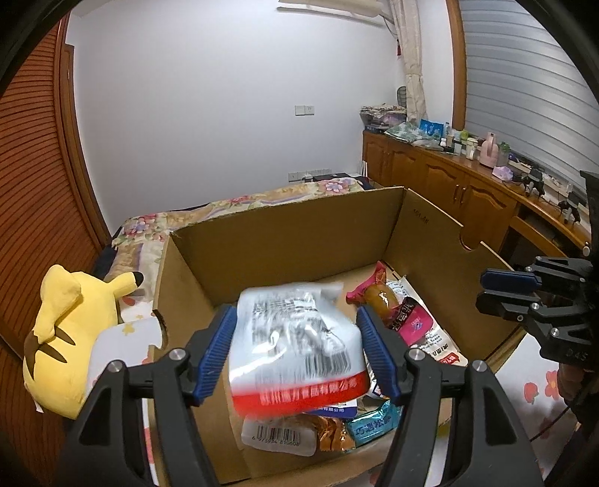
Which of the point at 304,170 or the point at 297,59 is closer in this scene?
the point at 297,59

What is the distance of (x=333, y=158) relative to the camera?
6.708 feet

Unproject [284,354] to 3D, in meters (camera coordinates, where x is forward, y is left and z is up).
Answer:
(0.092, 0.006, -0.046)

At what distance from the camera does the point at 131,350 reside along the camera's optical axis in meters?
0.225

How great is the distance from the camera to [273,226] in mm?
255

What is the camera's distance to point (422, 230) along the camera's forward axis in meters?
0.265

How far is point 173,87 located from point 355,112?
1.584 m

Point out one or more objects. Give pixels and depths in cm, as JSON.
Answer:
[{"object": "brown cardboard box", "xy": [285, 240], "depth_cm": 26.9}, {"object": "wooden sideboard", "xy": [444, 177], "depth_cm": 122.0}]

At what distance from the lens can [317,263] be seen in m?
0.306

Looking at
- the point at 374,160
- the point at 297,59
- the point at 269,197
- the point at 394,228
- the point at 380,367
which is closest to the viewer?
the point at 380,367

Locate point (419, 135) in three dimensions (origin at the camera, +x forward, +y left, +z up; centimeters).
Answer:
(144.9, -94.4, 87.9)

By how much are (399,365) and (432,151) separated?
1.684 metres

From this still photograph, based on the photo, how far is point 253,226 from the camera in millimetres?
247

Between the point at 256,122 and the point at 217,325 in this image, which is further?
the point at 256,122

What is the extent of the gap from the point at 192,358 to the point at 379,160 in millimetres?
2117

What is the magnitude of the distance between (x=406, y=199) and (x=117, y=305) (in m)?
0.760

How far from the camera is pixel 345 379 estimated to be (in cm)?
9.0

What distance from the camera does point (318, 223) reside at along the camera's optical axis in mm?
272
